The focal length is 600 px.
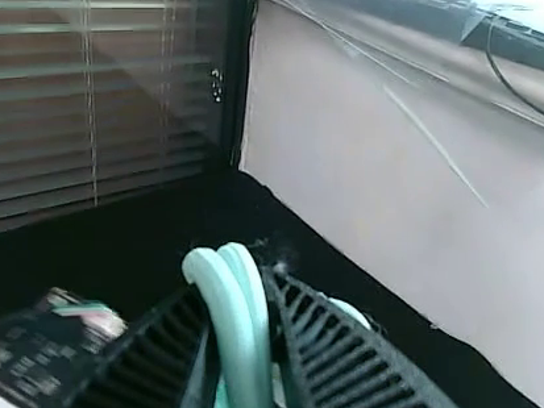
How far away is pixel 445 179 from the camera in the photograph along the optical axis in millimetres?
488

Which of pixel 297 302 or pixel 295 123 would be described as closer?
pixel 297 302

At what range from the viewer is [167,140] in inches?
25.35

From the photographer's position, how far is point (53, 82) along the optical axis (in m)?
0.548

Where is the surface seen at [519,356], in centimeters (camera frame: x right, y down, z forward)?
(20.3, 12.5, 49.6)

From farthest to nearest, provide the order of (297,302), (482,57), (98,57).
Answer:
(98,57) → (482,57) → (297,302)

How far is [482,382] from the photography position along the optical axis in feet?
1.709

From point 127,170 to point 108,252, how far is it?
0.092 metres

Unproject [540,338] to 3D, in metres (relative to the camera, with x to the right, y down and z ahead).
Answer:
(0.211, 0.106, 0.475)

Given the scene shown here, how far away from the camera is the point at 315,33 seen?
539 mm

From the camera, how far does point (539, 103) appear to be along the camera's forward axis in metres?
0.399

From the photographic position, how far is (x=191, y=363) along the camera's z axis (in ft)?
0.341

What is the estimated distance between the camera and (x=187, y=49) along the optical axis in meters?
0.590

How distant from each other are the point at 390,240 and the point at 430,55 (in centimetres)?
18.0

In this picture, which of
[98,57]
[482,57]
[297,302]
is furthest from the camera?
[98,57]

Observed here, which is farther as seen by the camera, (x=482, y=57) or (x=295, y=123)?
(x=295, y=123)

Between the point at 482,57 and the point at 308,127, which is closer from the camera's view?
the point at 482,57

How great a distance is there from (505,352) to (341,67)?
0.279m

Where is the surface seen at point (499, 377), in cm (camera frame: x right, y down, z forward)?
(19.7, 15.0, 52.5)

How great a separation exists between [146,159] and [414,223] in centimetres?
29.3

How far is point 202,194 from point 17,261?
0.203 meters

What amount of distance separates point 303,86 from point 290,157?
83mm

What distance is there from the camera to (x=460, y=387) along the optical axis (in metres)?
0.518
